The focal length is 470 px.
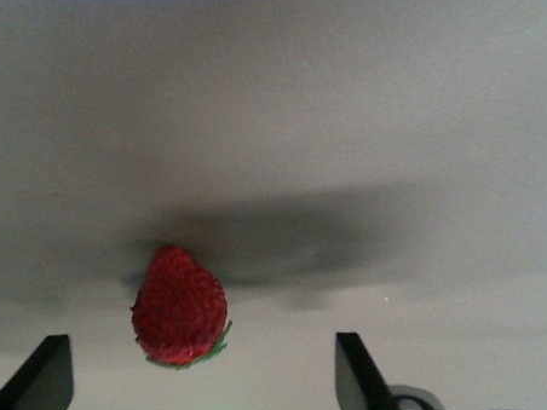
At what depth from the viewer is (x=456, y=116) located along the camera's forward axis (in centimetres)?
12.6

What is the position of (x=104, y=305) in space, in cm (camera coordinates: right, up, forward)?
(-6.3, -3.8, 17.3)

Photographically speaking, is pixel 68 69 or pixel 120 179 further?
pixel 120 179

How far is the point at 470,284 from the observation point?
17.8 cm

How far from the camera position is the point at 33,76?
10.7 centimetres

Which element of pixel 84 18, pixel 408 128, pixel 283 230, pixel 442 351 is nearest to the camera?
pixel 84 18

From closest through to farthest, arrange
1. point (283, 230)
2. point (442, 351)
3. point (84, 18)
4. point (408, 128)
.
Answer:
point (84, 18) → point (408, 128) → point (283, 230) → point (442, 351)

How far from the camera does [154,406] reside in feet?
0.77

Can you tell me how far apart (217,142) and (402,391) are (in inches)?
5.03

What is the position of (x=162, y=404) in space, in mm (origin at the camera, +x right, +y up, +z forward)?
(-55, -98, 232)

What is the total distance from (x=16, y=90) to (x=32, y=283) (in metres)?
0.08

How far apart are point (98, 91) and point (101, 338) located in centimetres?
11.5

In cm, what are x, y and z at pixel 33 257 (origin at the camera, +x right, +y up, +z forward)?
(-8.0, -1.8, 15.2)

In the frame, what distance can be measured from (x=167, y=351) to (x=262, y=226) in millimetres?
47

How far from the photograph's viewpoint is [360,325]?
0.19 meters

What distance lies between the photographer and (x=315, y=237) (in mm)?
155

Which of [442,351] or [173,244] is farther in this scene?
[442,351]

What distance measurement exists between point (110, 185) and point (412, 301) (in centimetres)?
11.9

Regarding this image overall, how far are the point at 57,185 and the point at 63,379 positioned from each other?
6.0cm

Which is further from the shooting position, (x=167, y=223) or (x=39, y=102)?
(x=167, y=223)

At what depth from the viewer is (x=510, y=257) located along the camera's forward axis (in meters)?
0.17

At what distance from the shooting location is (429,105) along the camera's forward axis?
0.12 meters

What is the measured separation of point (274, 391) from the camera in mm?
228
